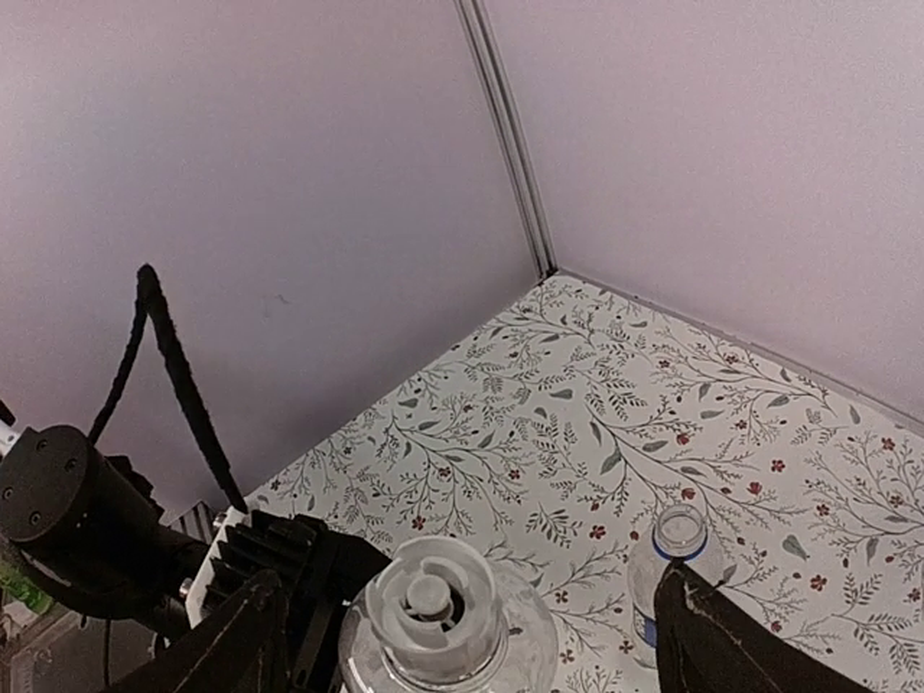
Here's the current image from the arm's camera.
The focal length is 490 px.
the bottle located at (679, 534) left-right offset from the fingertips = 11cm to the right
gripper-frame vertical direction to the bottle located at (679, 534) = down
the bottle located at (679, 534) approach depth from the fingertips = 10cm
